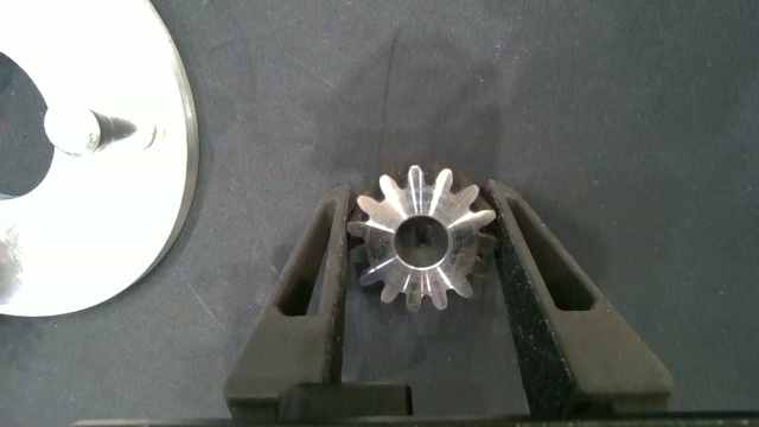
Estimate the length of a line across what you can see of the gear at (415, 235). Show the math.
Physical size ≈ 3.3 cm
Endpoints: (366, 220), (477, 254)
Apparent size = √((477 − 366)² + (254 − 220)²) = 116 px
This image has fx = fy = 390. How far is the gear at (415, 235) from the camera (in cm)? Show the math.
Distance from the camera = focal length × physical size ÷ apparent size = 390 × 3.3 ÷ 116 = 11.1 cm
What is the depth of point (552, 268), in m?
0.09
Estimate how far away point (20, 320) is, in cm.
15.1
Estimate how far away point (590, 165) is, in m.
0.12
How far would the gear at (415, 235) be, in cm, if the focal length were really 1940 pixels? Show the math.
Distance from the camera = focal length × physical size ÷ apparent size = 1940 × 3.3 ÷ 116 = 55.2 cm
